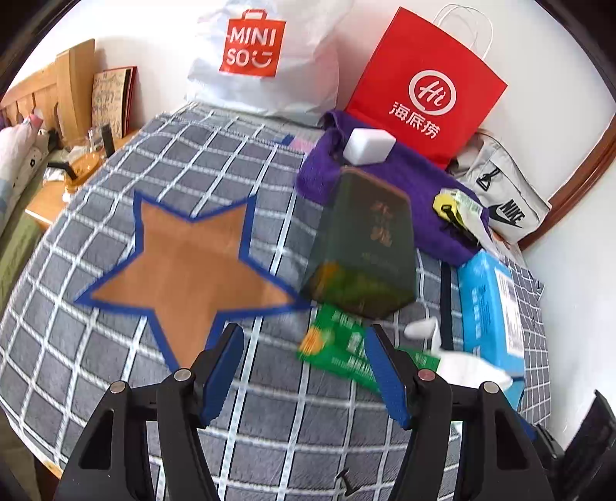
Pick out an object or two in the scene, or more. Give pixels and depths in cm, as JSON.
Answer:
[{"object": "orange star", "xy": [185, 262], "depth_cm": 17.5}]

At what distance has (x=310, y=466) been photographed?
0.13 m

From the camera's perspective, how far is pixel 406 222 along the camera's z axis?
0.20 metres

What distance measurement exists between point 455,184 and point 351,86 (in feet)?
0.90

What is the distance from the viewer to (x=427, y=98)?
0.911 ft

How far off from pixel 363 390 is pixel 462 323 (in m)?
0.17

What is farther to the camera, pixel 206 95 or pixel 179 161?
pixel 206 95

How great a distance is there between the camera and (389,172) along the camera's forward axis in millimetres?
343

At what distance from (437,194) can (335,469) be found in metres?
0.44

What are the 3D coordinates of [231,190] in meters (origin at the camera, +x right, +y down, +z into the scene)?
(-0.075, -0.080, 0.228)

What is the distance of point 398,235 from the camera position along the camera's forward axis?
182 millimetres

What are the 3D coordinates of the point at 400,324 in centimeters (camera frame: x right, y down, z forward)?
(9.5, 5.6, 21.6)

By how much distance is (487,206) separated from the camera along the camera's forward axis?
39.1 cm

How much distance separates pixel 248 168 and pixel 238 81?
0.15m

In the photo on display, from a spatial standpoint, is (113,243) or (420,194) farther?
(420,194)

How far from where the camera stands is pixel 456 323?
24.3cm

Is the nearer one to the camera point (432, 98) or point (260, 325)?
point (260, 325)

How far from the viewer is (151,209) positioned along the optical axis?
184mm
